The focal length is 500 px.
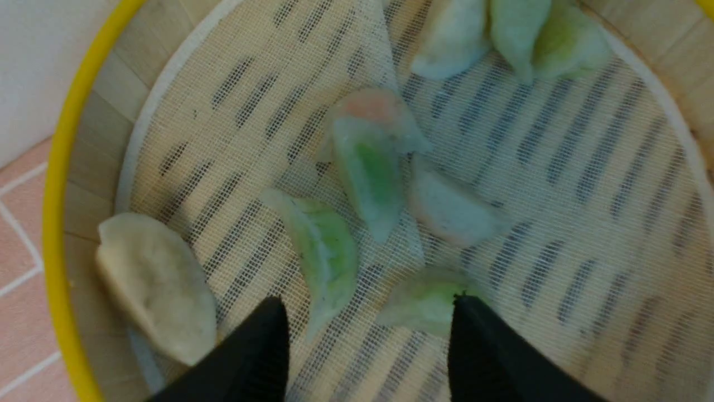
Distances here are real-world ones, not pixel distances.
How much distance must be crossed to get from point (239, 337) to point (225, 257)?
0.371ft

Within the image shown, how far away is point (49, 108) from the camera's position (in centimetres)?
23.3

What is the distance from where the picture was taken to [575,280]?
202mm

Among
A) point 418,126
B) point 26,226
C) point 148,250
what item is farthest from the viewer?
point 26,226

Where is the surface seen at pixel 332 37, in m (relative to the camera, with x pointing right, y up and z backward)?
(-0.012, 0.075, -0.224)

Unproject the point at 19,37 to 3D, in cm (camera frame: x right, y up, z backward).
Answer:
(-12.9, 6.4, -19.1)

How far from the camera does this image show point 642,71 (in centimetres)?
22.0

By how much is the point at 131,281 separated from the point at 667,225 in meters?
0.207

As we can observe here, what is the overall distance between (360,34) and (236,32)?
0.056m

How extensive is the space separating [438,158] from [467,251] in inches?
1.56

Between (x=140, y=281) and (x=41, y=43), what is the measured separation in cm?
10.6

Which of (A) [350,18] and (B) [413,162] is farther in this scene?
(A) [350,18]

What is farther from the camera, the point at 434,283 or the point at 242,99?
the point at 242,99

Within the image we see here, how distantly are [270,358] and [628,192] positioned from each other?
175 millimetres

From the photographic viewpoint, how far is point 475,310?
105mm

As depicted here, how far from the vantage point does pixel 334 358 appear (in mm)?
191

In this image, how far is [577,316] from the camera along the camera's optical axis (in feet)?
0.649

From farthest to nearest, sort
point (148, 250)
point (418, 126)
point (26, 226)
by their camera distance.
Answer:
1. point (26, 226)
2. point (418, 126)
3. point (148, 250)

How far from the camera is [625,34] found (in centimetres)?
22.2

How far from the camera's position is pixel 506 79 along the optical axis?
22.0 centimetres

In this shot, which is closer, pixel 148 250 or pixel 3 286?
pixel 148 250

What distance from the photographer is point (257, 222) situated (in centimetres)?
20.6

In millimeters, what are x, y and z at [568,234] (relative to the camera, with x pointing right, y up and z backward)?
(85, -11, -206)
